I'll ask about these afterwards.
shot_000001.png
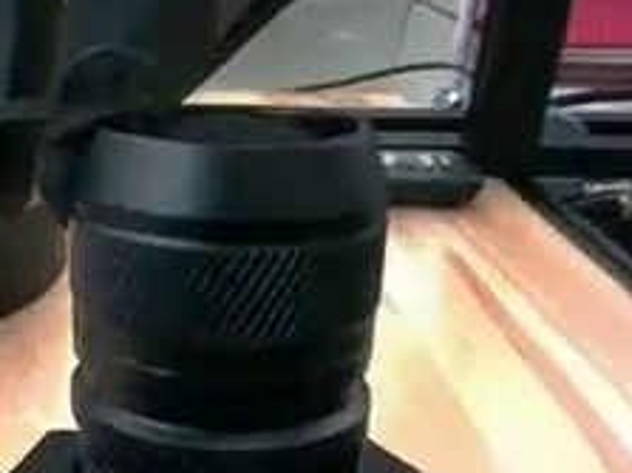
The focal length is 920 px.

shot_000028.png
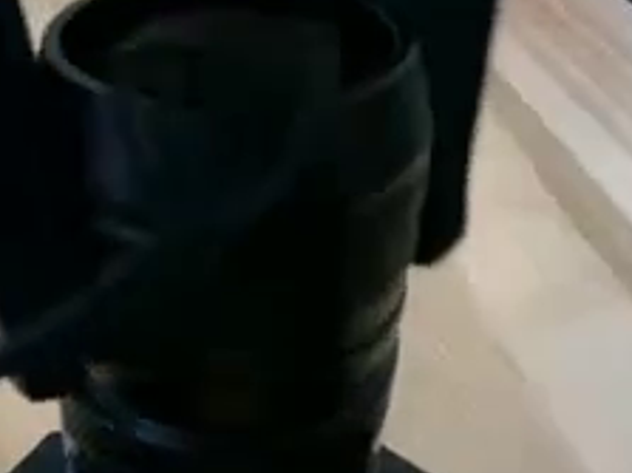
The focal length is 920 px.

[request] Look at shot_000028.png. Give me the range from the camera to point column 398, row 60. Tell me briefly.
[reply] In camera coordinates, point column 398, row 60 has a depth of 65 mm.
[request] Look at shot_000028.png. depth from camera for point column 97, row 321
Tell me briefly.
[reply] Looking through the camera, point column 97, row 321 is about 62 mm away.
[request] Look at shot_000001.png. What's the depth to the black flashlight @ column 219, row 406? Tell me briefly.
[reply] The distance between the lens and the black flashlight @ column 219, row 406 is 74 mm.
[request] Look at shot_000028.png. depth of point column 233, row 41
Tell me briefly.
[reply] Seen from the camera, point column 233, row 41 lies at a depth of 70 mm.
